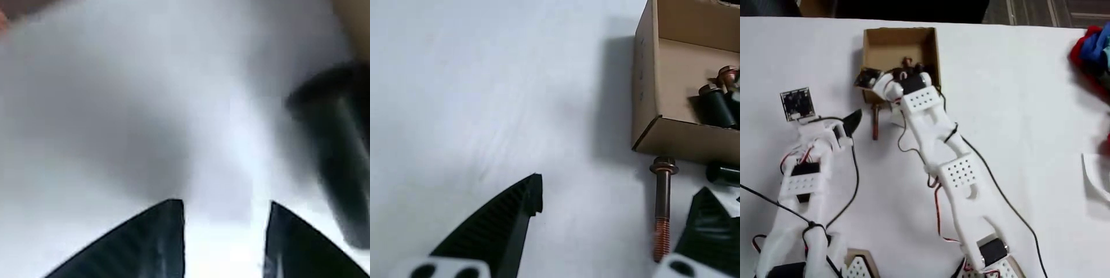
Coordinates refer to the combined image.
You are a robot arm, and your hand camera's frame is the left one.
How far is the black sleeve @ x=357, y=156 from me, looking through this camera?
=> It's roughly 11.2 cm from the lens.
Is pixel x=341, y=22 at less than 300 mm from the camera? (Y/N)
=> Y
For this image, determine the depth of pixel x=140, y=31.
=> That's 11.5 cm.
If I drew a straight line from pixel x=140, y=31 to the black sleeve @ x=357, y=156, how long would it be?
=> That's roughly 4.9 cm.
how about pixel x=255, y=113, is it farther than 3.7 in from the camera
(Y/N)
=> Y
